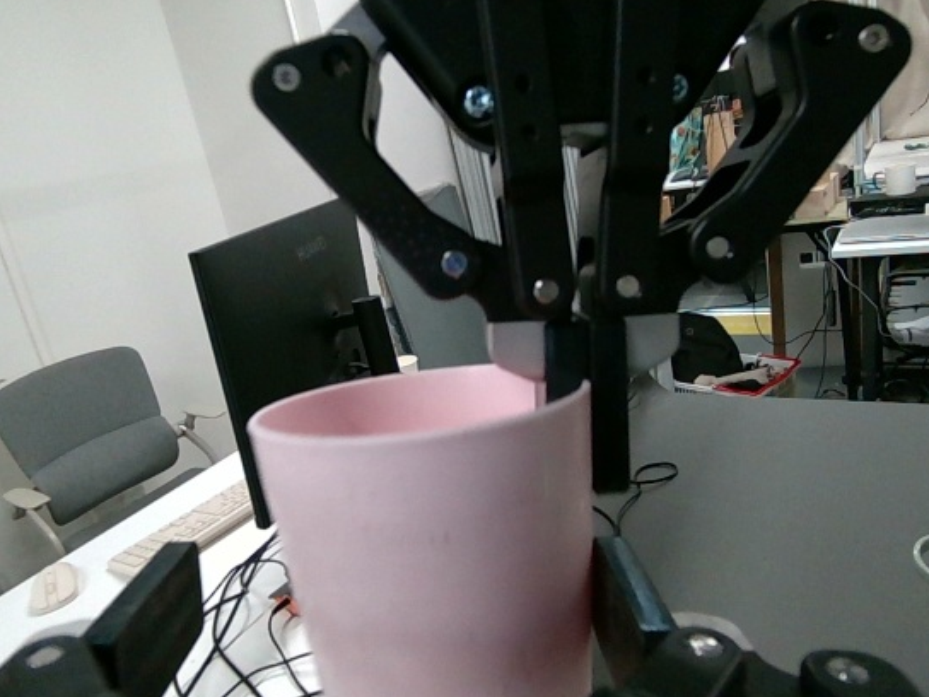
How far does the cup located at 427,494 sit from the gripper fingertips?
62 millimetres.
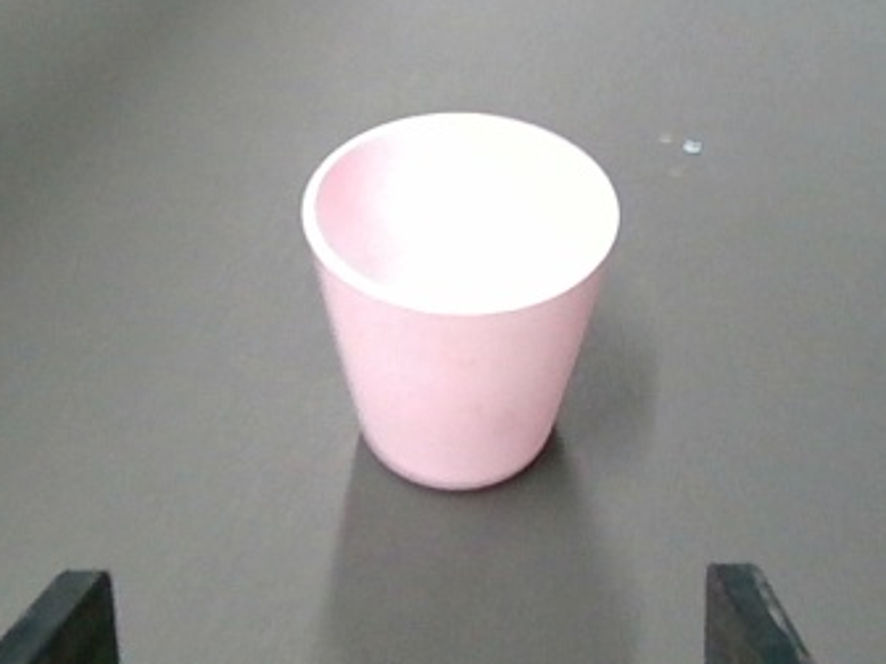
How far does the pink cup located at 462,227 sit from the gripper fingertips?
143 millimetres.
